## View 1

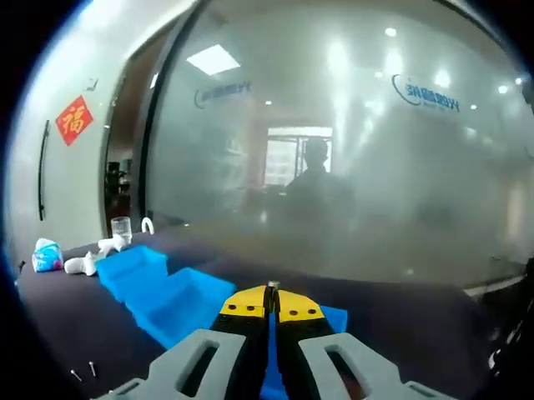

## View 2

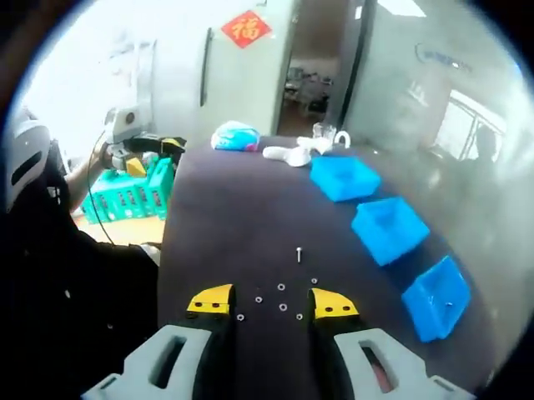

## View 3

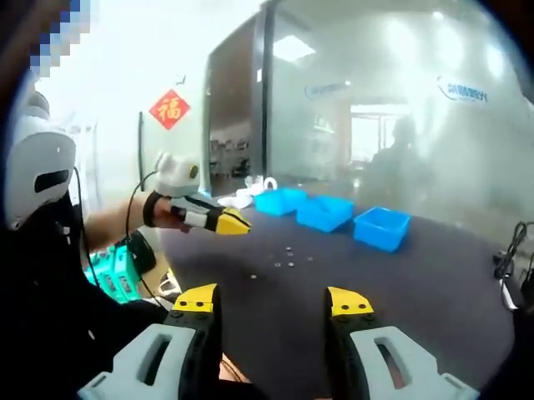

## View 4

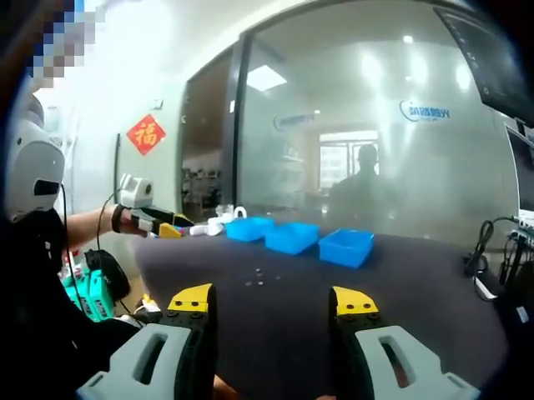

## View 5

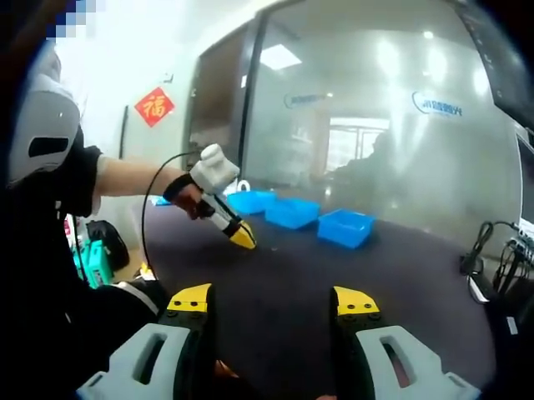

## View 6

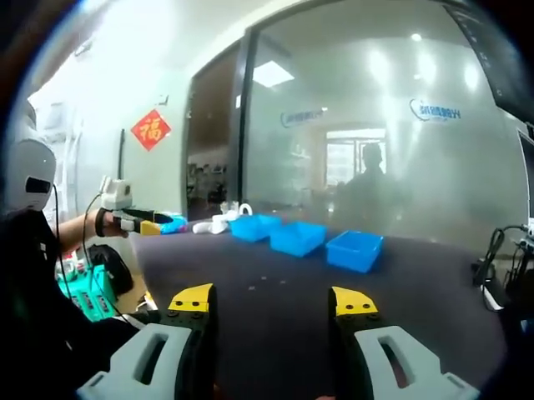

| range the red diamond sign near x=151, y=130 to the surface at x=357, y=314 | 198.4cm. |
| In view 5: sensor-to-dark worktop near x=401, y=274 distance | 25.8cm. |
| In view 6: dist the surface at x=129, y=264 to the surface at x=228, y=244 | 162.5cm. |
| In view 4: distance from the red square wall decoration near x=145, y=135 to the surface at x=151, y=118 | 19.2cm. |
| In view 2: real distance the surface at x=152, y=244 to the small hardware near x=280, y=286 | 36.6cm. |
